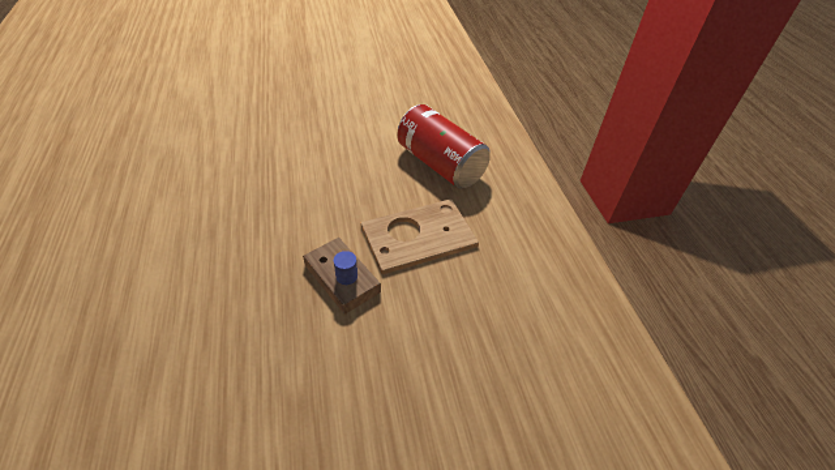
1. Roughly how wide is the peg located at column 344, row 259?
0.9 in
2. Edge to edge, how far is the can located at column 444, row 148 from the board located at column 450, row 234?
0.7 in
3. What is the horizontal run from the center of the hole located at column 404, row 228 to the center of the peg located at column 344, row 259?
4.0 in
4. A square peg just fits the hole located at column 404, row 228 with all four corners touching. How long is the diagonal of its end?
1.6 in
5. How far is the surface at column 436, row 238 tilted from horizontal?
1 deg
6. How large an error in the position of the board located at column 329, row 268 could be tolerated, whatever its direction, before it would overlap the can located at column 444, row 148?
6.5 in
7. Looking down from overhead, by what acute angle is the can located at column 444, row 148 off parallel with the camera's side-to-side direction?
49 deg
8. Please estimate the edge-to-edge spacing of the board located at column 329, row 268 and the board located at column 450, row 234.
0.6 in
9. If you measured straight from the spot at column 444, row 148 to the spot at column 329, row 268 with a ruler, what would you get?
8.5 in
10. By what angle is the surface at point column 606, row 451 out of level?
0 deg
